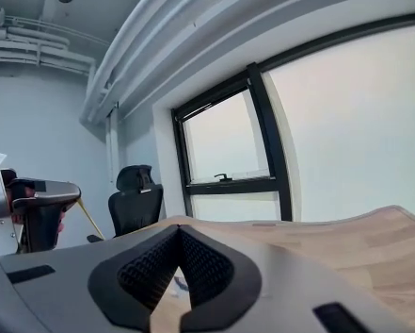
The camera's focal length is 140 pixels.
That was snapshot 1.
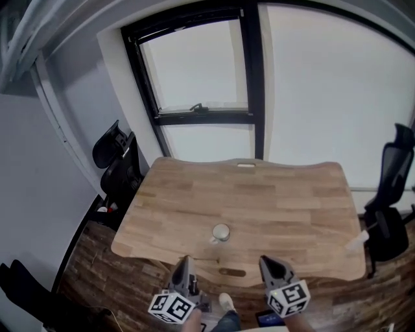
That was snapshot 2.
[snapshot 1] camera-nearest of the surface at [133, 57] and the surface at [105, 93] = surface at [133, 57]
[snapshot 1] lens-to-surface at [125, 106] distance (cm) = 141
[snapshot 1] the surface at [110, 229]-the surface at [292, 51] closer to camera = surface at [292, 51]
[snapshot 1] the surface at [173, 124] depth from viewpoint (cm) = 137
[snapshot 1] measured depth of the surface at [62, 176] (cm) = 111
